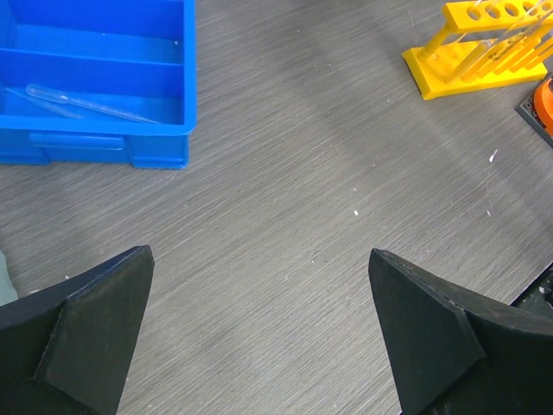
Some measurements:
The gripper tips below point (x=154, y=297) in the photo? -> no
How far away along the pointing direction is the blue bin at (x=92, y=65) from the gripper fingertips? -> around 255 mm
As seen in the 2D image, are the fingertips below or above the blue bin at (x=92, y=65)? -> below
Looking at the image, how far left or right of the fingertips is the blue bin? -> 164 mm to the left
